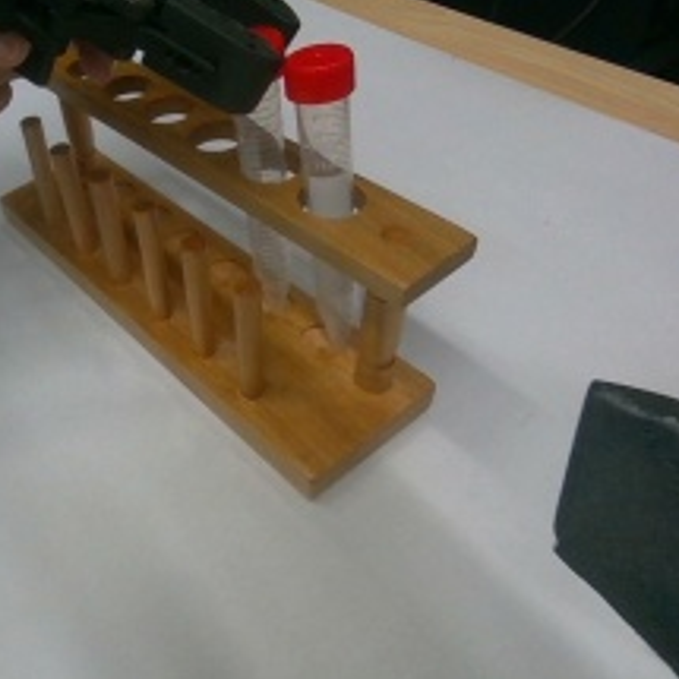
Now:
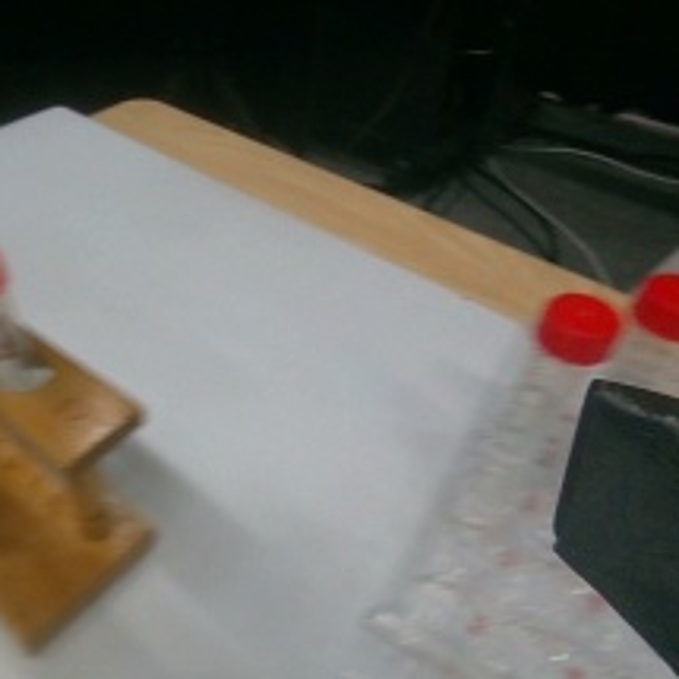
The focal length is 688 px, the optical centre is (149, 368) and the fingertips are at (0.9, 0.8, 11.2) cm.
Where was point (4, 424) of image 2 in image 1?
[322, 249]
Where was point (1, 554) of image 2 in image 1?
[276, 398]
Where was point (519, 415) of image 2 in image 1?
out of view
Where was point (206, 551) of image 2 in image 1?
[486, 415]
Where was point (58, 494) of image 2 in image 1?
[325, 347]
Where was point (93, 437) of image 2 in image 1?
[428, 264]
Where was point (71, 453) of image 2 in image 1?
[407, 277]
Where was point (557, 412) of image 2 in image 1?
out of view
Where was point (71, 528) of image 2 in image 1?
[345, 380]
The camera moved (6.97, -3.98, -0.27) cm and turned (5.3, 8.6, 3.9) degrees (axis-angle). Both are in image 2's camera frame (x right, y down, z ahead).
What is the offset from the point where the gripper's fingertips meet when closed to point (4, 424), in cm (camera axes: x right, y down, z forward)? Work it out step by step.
In image 1: (322, 249)
Lens distortion: small
With the camera's turn undone = (322, 249) rotated by (-5.3, -8.6, -3.9) degrees = (208, 308)
Shift in x = 208 - 4 = 204 px
Pixels from centre = 208 - 149 = 59 px
Depth = (focal length * move right - pixels from centre * move ahead) / shift = (688 * 6.97 - 59 * (-0.27)) / 204 = (4795.36 - (-15.93)) / 204 = 4811.29 / 204 = 23.6 cm
Right of the camera = (x - centre x) * depth / focal length = (4 - 149) * 23.6 / 688 = -5.0 cm
Down from the camera = (y - centre y) * depth / focal length = (424 - 368) * 23.6 / 688 = 1.9 cm
Offset = (right, down, depth) - fingertips = (-5.0, 1.9, 23.6) - (0.9, 0.8, 11.2) = (-5.9, 1.1, 12.4) cm
Between the fingers? no
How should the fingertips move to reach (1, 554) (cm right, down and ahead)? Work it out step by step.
In image 1: (276, 398)
Lens distortion: small
With the camera's turn undone = (276, 398) rotated by (-5.3, -8.6, -3.9) degrees = (176, 456)
Shift in x = 176 - 1 = 175 px
Pixels from centre = 176 - 149 = 27 px
Depth = (focal length * move right - pixels from centre * move ahead) / shift = (688 * 6.97 - 27 * (-0.27)) / 175 = (4795.36 - (-7.29)) / 175 = 4802.65 / 175 = 27.4 cm
Right of the camera = (x - centre x) * depth / focal length = (1 - 149) * 27.4 / 688 = -5.9 cm
Down from the camera = (y - centre y) * depth / focal length = (554 - 368) * 27.4 / 688 = 7.4 cm
Offset = (right, down, depth) - fingertips = (-5.9, 7.4, 27.4) - (0.9, 0.8, 11.2) = (-6.8, 6.6, 16.2) cm
Between the fingers? no
